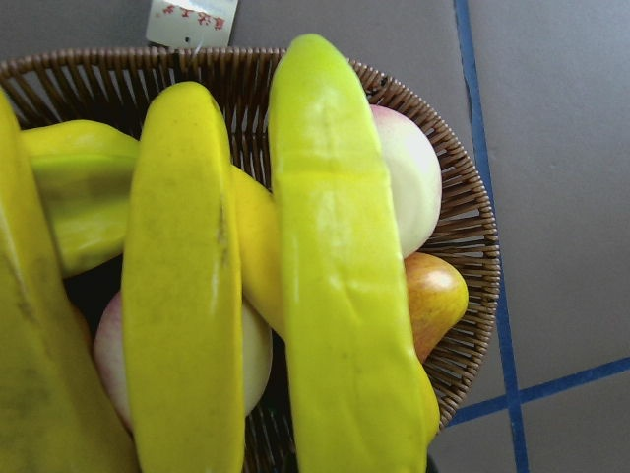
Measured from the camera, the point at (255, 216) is 18.1cm away.
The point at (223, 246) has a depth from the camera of 15.7cm.
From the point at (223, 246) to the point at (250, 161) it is 10.8cm.
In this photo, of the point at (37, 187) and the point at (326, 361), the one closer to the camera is the point at (326, 361).
